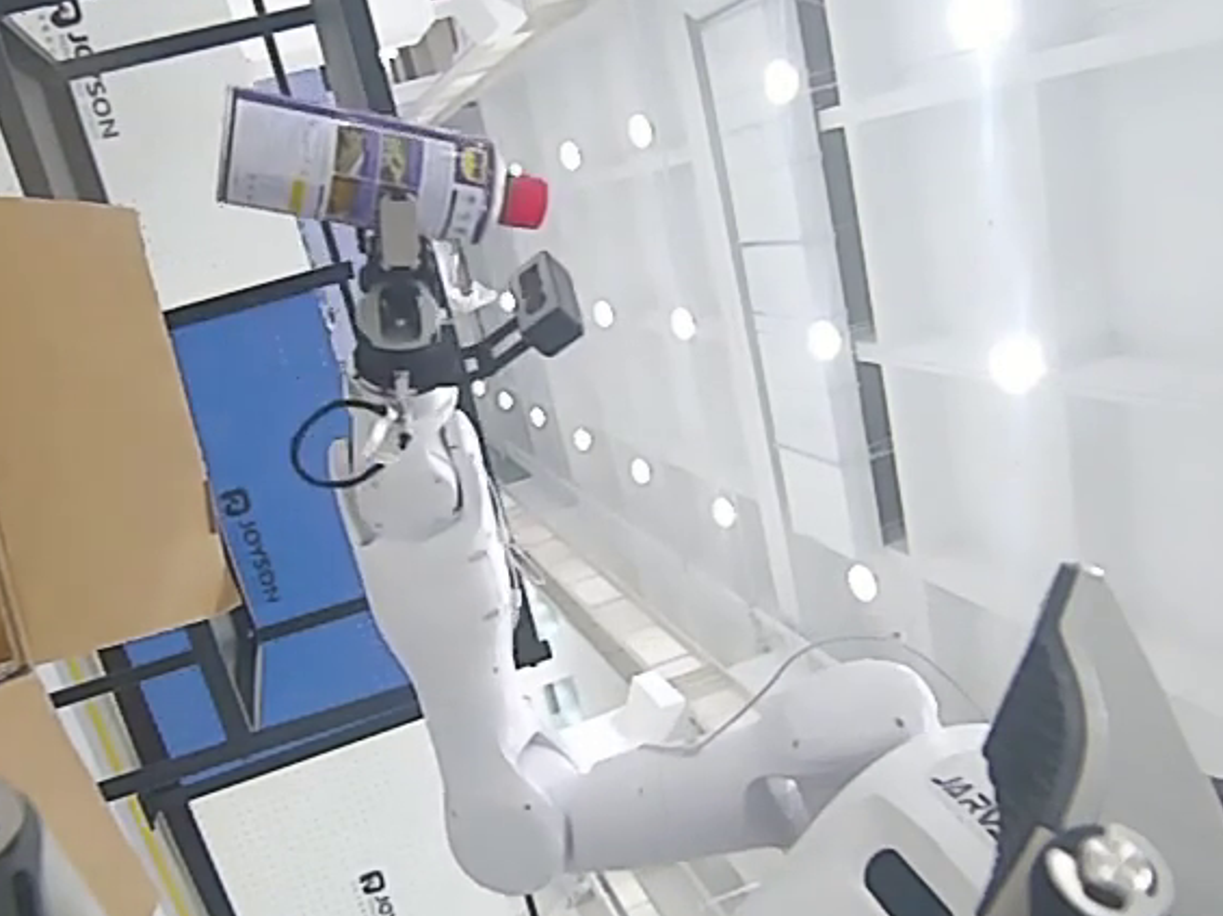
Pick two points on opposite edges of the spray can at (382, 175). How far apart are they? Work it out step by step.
True size ≈ 6.4 cm
Edge pixels: (371, 229), (394, 119)
Size in the image = √((394 − 371)² + (229 − 119)²) = 112 px
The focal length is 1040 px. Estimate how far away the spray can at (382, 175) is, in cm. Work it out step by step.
Distance from the camera = focal length × true size ÷ size in the image = 1040 × 6.4 ÷ 112 = 59.4 cm
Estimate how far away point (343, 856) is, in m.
3.539
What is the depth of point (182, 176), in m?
2.875
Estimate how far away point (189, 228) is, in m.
2.919
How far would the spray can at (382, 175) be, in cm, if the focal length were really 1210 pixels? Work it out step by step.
Distance from the camera = focal length × true size ÷ size in the image = 1210 × 6.4 ÷ 112 = 69.1 cm
